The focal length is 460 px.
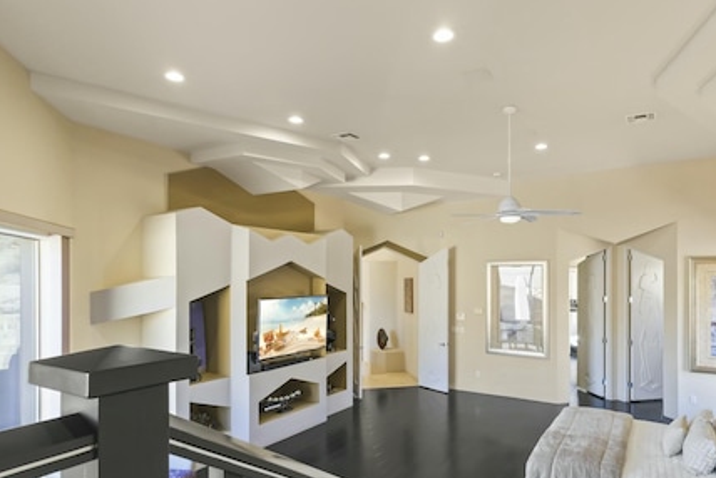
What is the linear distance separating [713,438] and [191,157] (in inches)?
207

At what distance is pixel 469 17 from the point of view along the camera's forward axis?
2740 millimetres

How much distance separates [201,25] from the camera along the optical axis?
288 centimetres

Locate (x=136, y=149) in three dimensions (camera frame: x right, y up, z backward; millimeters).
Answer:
(-2169, 850, -4729)

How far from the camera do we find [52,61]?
330 centimetres

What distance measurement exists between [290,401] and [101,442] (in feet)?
17.9

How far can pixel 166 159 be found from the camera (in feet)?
16.4

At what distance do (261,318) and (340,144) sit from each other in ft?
6.92

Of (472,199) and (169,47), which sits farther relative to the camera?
(472,199)

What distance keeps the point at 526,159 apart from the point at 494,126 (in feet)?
4.73

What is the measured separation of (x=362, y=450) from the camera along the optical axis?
477 centimetres

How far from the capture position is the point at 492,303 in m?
7.09

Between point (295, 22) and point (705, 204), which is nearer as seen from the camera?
point (295, 22)

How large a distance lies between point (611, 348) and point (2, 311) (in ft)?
23.7

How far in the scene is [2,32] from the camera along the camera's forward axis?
2.96m

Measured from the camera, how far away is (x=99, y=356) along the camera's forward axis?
1.93 ft

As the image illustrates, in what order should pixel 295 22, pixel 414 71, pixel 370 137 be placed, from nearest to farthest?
1. pixel 295 22
2. pixel 414 71
3. pixel 370 137

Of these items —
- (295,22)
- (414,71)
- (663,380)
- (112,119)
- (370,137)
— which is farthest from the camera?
(663,380)

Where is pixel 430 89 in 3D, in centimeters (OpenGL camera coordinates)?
(57, 114, -372)

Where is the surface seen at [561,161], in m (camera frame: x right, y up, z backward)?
(2.55, 0.95, -5.82)

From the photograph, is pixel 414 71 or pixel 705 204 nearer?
pixel 414 71

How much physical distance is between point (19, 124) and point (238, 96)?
1.49m

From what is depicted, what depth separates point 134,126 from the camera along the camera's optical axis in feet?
13.9
